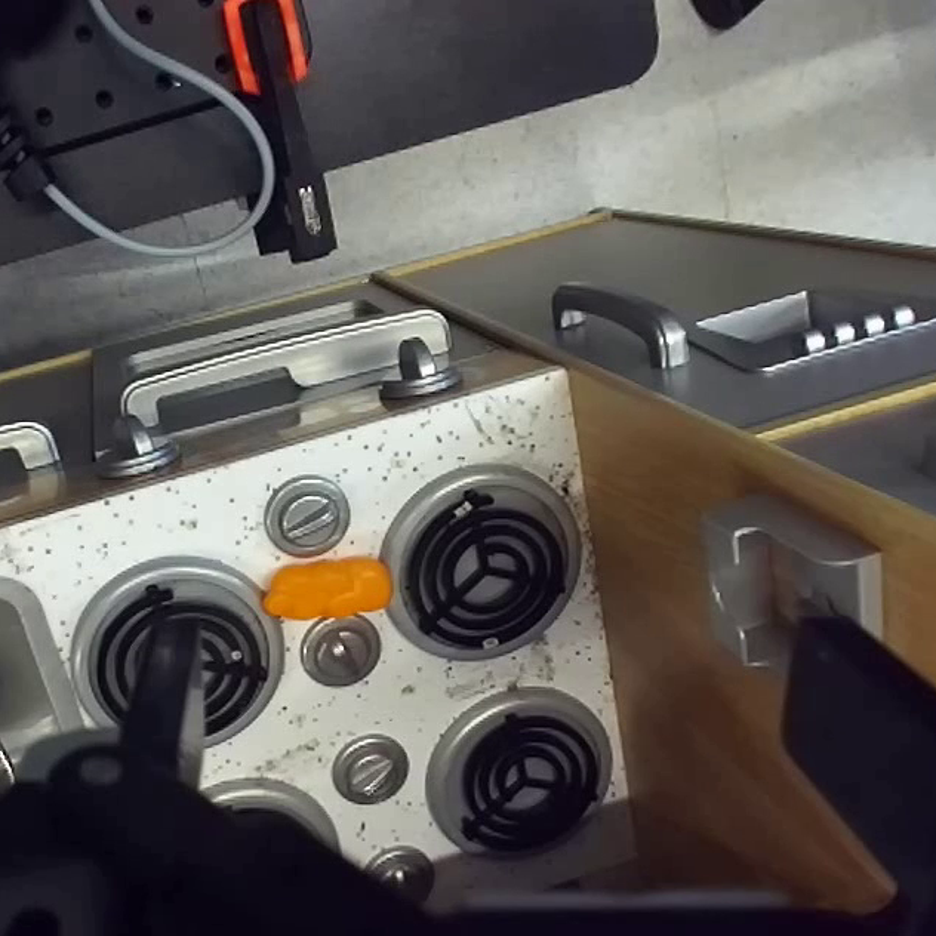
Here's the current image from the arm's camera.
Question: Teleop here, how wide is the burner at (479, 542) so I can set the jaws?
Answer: 11.6 centimetres

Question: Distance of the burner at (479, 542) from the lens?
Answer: 66.7 centimetres

